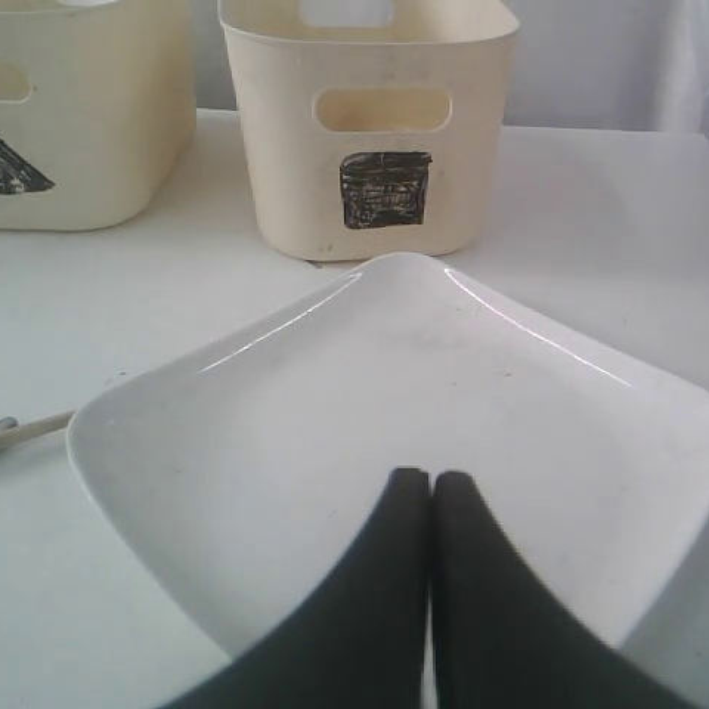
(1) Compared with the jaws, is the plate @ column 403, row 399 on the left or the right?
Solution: The answer is left.
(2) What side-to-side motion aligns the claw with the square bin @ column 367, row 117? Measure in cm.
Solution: It comes to 4.0 centimeters left.
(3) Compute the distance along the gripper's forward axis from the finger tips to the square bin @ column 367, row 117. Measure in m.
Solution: 0.431 meters ahead.
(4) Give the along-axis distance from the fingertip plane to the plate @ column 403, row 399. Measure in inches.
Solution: Roughly 9.8 inches ahead of the tips.
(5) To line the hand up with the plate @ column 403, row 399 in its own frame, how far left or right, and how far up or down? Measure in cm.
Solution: The gripper should go 1.1 centimeters left and 10.2 centimeters down.
